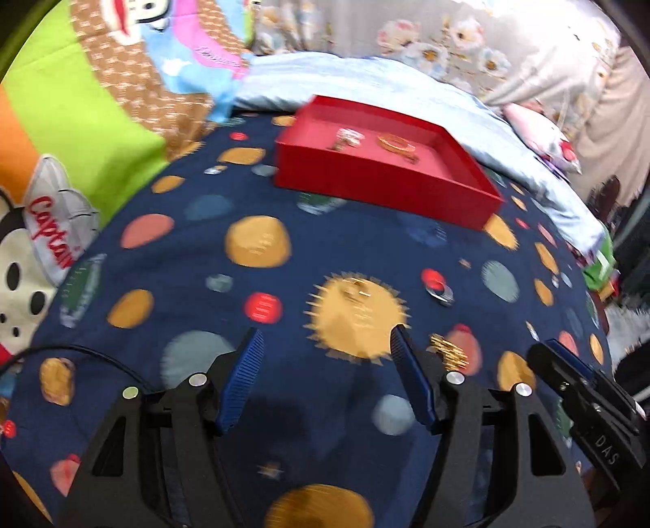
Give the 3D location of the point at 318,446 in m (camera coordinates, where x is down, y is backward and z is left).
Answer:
(0.097, -0.107, 0.004)

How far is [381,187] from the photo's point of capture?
0.22 metres

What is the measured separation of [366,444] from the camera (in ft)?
0.36

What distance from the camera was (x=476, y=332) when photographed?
0.17m

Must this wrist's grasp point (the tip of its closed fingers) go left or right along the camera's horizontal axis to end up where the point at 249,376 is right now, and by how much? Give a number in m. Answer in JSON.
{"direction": "left", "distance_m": 0.031}

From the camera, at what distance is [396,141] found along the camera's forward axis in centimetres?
36.9

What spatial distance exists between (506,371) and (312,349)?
0.16 metres

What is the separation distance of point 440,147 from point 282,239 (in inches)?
13.63

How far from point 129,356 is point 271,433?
98 millimetres

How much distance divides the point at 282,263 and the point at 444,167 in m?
0.32

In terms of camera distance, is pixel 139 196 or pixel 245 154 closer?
pixel 139 196

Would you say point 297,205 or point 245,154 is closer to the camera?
point 297,205

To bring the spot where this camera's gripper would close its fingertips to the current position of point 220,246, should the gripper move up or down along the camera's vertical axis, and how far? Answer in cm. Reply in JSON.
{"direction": "up", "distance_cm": 4.8}

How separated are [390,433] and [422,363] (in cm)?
6.8

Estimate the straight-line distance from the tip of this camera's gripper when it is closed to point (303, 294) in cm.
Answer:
4.2

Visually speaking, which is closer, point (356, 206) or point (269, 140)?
point (356, 206)

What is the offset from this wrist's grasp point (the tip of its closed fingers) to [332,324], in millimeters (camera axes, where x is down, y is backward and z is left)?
(4, -27, -5)

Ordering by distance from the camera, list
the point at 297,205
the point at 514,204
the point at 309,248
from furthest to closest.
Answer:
1. the point at 514,204
2. the point at 297,205
3. the point at 309,248

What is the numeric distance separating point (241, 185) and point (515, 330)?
29.9 cm

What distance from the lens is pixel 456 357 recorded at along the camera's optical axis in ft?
0.50

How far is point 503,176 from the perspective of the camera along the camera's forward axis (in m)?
0.42

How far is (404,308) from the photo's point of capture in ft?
0.57

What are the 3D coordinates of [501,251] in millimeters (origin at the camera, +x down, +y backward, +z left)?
(-15, -239, -204)

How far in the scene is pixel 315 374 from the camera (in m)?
0.13

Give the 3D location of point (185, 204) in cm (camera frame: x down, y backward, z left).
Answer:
(-5.6, -20.4, 13.2)

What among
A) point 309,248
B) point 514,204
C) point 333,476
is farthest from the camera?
point 514,204

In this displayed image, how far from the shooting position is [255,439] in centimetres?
10.4
